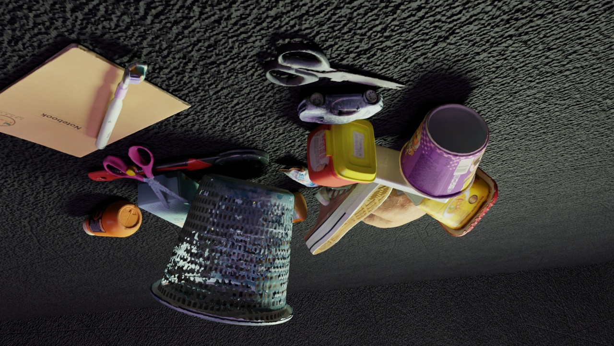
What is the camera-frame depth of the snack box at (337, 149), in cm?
59.3
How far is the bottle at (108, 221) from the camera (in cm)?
82.7
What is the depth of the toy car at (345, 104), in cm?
53.1
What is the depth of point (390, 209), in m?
0.865
